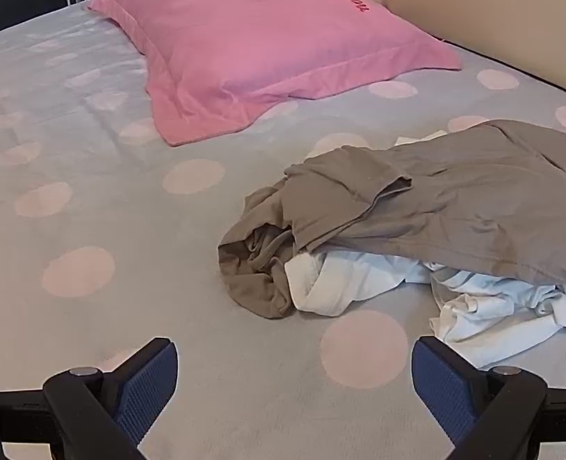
camera depth of the crumpled grey shirt located at (x=441, y=212) - 39.7cm
the spot at pixel (x=176, y=85) vs the spot at pixel (x=239, y=433) closest - The spot at pixel (x=239, y=433)
distance the spot at pixel (x=176, y=85) to the crumpled grey shirt located at (x=441, y=212) - 47.1cm
farther object (the spot at pixel (x=192, y=89) | the spot at pixel (x=518, y=274)) - The spot at pixel (x=192, y=89)
the spot at pixel (x=44, y=269) depth value - 47.1cm
